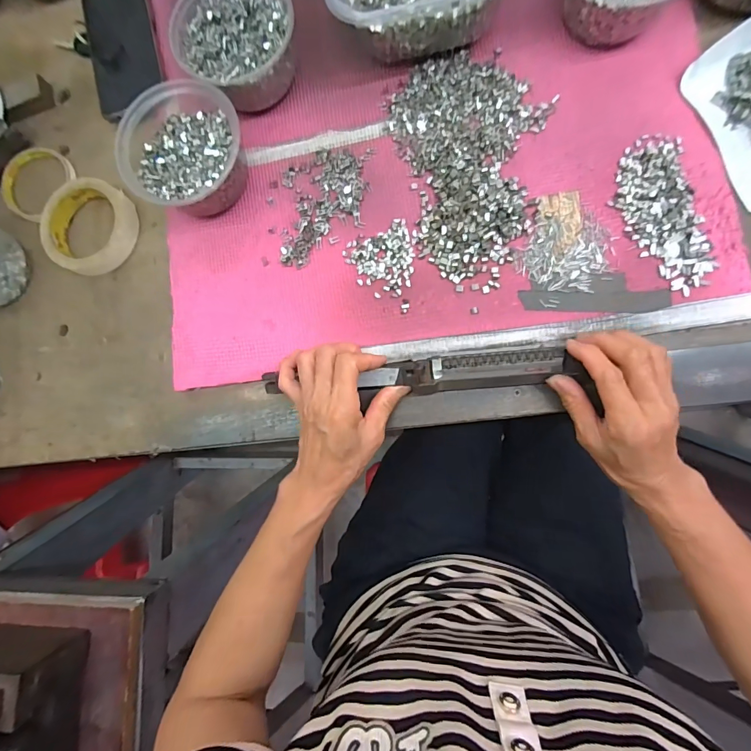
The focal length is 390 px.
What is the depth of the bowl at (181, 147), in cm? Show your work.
Opposite edges: (190, 78), (190, 216)
True span ≈ 13.2 cm
Span in the image = 216 − 78 = 138 px
Depth = focal length × true span / span in the image = 390 × 13.2 / 138 = 37.3 cm
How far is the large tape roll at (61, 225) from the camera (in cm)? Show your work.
Opposite edges: (38, 227), (139, 227)
True span ≈ 10.7 cm
Span in the image = 139 − 38 = 101 px
Depth = focal length × true span / span in the image = 390 × 10.7 / 101 = 41.3 cm
